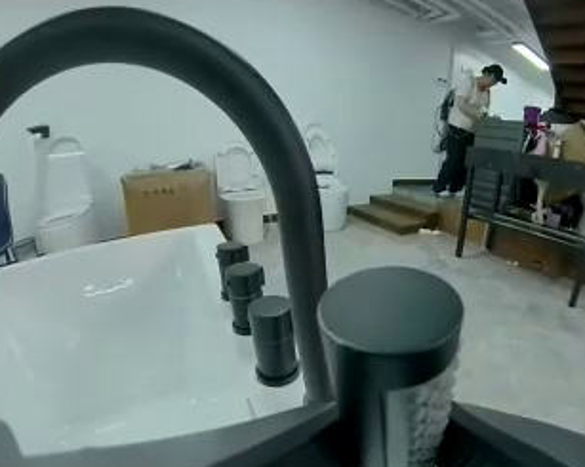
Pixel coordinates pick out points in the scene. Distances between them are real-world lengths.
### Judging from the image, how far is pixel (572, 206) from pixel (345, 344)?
My estimate is 2.71 m.

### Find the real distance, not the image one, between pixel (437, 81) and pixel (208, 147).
I get 3.05 m.

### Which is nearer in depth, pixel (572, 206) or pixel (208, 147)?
That's pixel (572, 206).

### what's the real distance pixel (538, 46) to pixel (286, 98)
Roughly 3.87 m in a straight line.

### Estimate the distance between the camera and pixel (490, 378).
Its depth is about 0.83 m.

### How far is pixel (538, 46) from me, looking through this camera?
Looks like 2.94 m.

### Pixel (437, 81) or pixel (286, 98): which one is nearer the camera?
Pixel (286, 98) sits closer.

